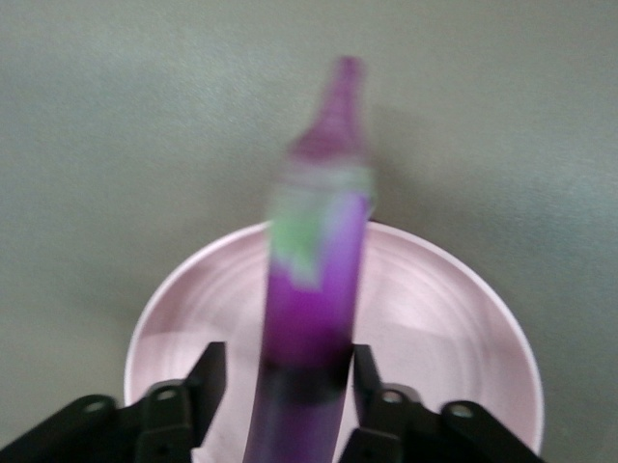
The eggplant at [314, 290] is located 54 mm from the end effector's fingertips.
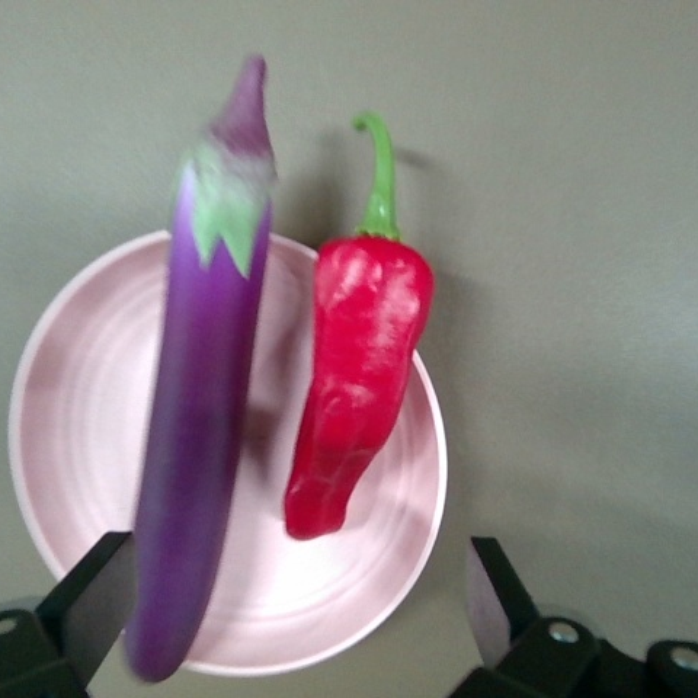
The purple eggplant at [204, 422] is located 75 mm from the end effector's fingertips.
